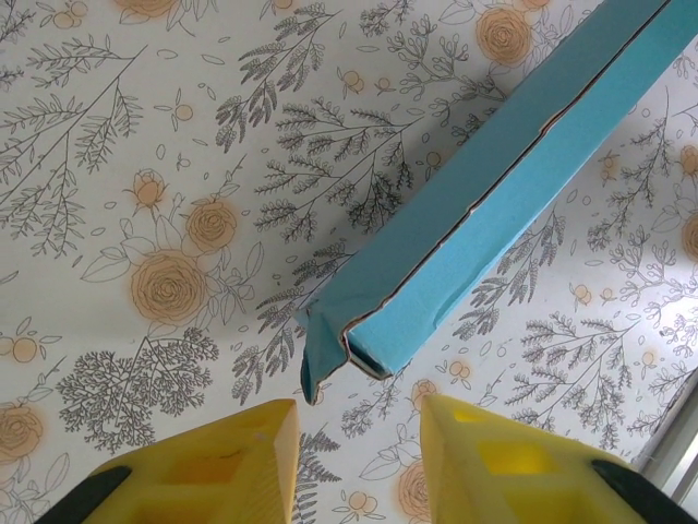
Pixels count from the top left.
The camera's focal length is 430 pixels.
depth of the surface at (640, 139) 11.5 inches
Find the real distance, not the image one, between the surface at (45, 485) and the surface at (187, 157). 7.4 inches
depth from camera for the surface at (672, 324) 11.6 inches
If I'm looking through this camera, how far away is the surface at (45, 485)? 8.7 inches
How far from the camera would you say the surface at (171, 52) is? 9.3 inches
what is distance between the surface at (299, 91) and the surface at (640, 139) 9.3 inches
